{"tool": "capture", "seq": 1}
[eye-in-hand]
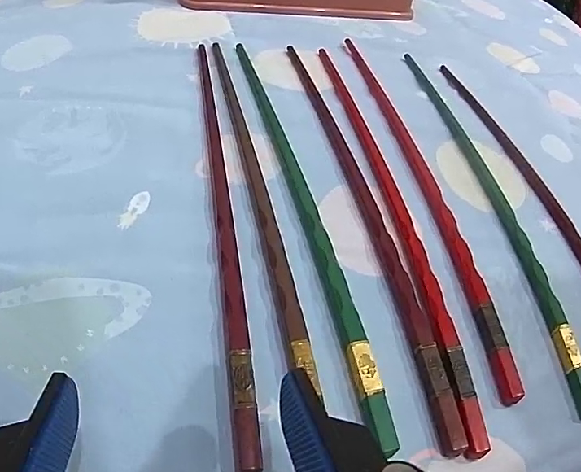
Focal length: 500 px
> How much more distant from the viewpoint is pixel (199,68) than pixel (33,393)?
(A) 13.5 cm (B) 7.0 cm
A
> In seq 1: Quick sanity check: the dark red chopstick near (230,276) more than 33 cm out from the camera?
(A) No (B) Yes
A
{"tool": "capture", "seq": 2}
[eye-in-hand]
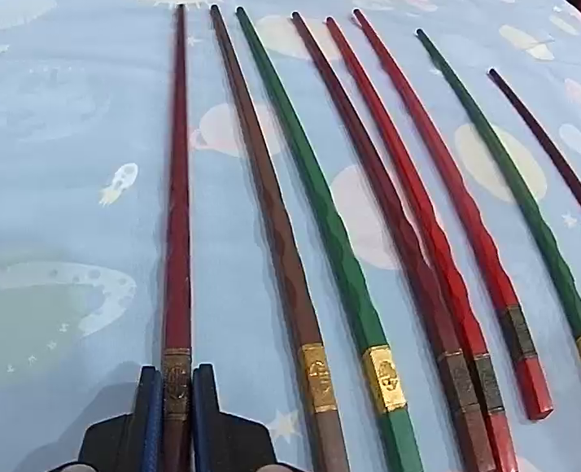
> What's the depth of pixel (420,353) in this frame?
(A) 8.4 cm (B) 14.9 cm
B
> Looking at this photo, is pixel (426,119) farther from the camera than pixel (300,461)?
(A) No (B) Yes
B
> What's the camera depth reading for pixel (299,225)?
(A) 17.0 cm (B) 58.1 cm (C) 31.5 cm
A
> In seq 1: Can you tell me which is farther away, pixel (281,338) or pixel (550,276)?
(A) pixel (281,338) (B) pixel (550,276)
B
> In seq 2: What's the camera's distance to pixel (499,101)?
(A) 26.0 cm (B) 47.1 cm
A
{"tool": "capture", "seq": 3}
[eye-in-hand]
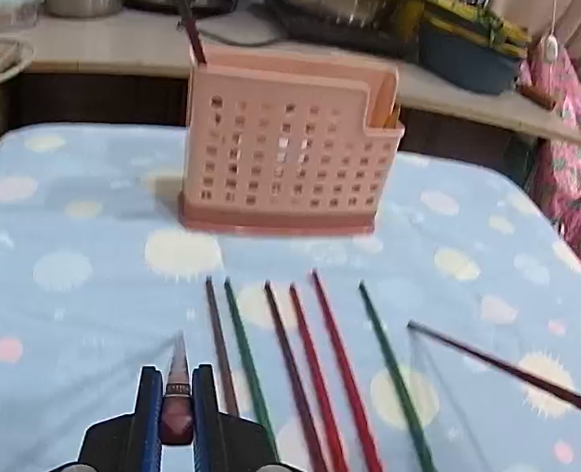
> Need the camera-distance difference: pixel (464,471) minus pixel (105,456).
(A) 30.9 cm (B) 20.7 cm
B
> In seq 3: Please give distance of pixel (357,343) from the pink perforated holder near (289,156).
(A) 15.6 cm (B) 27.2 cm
A
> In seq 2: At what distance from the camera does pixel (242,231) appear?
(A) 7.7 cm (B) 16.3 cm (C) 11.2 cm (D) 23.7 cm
B
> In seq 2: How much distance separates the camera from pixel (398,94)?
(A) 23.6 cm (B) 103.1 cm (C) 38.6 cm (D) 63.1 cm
A
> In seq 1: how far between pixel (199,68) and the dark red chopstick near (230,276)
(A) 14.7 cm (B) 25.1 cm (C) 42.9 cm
A
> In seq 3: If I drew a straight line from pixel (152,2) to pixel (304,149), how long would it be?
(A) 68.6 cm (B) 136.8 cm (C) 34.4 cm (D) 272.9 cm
A
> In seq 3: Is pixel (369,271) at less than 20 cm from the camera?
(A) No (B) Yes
A
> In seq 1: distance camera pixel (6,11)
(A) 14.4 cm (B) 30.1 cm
B
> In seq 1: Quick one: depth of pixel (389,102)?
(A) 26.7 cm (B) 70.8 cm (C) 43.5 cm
A
